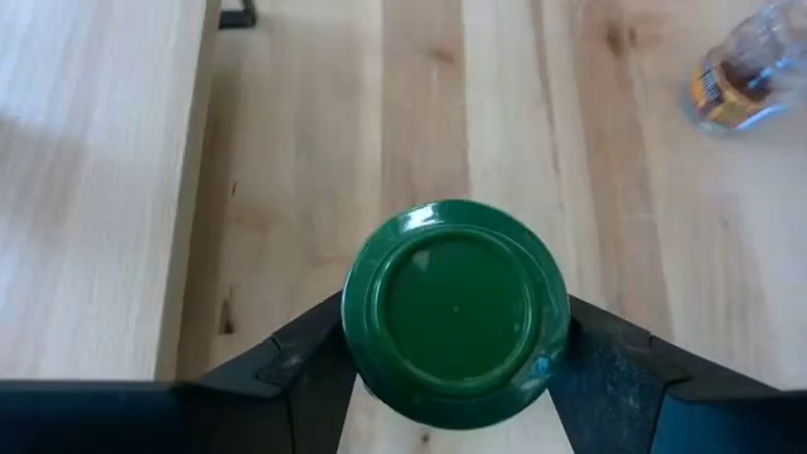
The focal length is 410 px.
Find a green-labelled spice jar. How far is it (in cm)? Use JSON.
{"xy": [455, 303], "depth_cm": 7.9}
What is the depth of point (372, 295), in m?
0.08
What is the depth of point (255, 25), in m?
0.23
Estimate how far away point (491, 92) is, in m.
0.21
